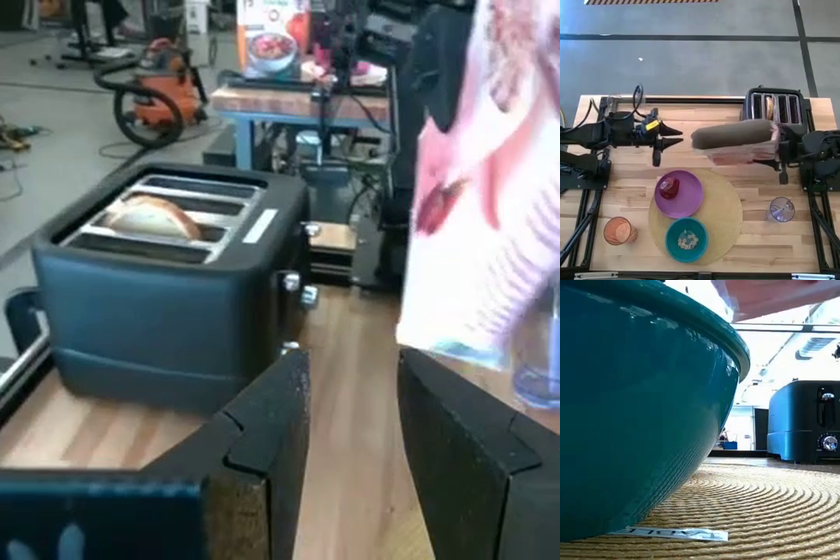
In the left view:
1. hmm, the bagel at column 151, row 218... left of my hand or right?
left
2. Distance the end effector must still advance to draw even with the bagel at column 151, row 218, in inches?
14.8
